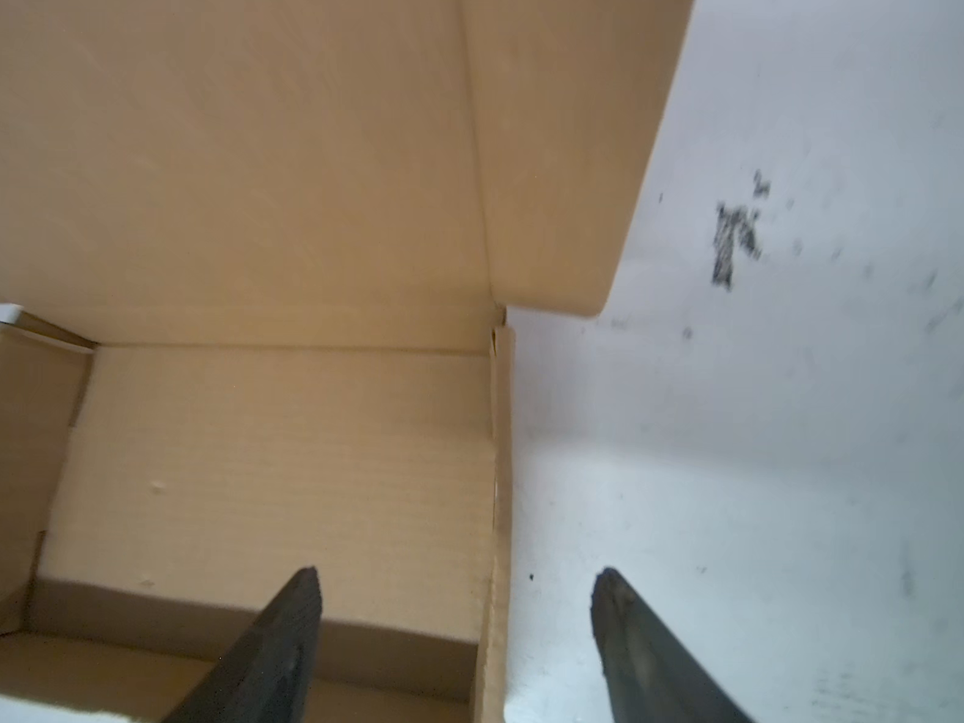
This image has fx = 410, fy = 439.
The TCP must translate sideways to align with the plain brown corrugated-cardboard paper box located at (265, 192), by 5.7 cm to the left.
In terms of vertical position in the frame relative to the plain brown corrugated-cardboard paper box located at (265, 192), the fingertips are further down.
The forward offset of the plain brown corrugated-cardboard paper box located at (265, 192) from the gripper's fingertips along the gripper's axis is 7.2 cm.
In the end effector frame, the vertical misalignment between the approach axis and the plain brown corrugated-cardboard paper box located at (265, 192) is 7.2 cm up.
